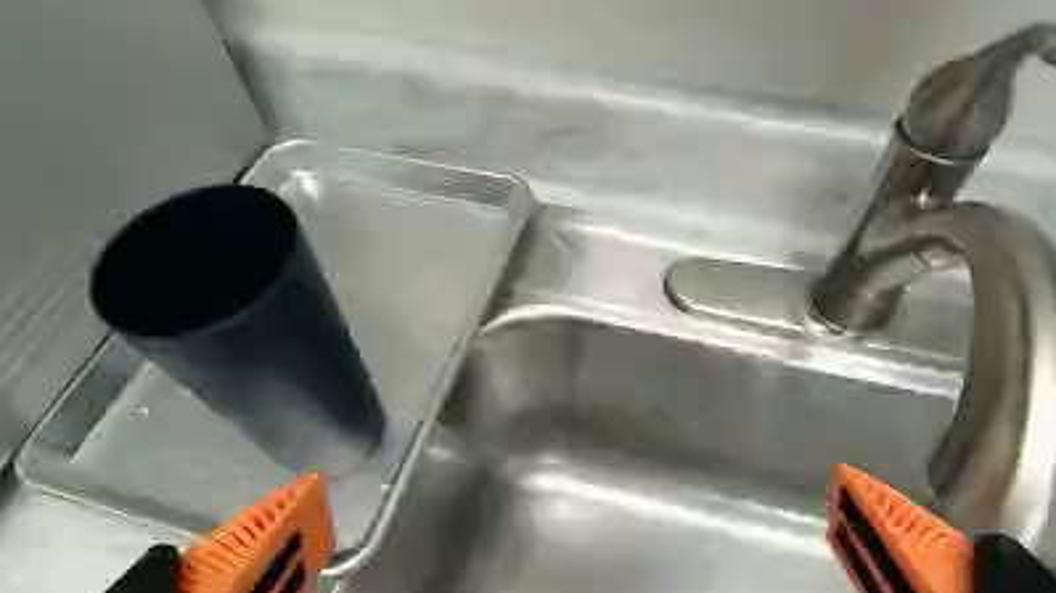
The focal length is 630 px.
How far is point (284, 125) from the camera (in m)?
0.55
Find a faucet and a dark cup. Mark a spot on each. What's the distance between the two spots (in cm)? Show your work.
Faucet: at (1017, 467), depth ≈ 19.9 cm
Dark cup: at (213, 281), depth ≈ 32.2 cm
Gap in the image plane ≈ 33.2 cm
Depth gap = 32.2 − 19.9 = 12.3 cm
Total distance = √(gap in the image plane² + depth gap²) = √(33.2² + 12.3²) = 35.4 cm
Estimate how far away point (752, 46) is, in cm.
43.0
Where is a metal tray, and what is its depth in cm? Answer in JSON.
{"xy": [411, 236], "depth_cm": 50.9}
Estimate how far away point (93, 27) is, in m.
0.36
